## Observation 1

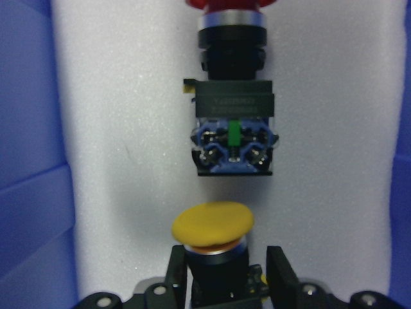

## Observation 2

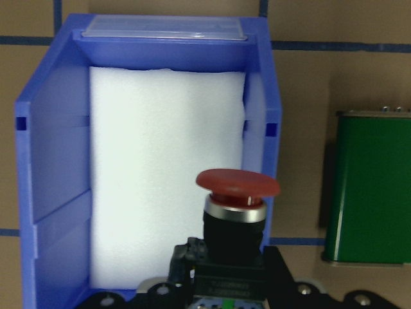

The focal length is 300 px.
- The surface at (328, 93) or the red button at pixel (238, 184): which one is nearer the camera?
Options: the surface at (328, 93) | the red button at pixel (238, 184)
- the red button at pixel (238, 184)
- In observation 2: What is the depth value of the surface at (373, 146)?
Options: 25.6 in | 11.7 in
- 11.7 in
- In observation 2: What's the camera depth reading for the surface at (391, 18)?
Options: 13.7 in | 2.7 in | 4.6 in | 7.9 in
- 13.7 in
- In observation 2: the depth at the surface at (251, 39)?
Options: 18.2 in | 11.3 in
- 11.3 in
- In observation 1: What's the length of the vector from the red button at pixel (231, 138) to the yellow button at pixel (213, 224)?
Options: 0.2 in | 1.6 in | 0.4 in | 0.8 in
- 1.6 in
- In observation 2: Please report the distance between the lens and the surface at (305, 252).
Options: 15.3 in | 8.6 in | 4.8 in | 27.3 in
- 15.3 in
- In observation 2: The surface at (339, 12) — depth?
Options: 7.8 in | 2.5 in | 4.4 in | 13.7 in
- 13.7 in
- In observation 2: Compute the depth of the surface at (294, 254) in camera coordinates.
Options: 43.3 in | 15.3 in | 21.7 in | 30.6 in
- 15.3 in
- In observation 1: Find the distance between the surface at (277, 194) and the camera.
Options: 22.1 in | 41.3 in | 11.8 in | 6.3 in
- 6.3 in
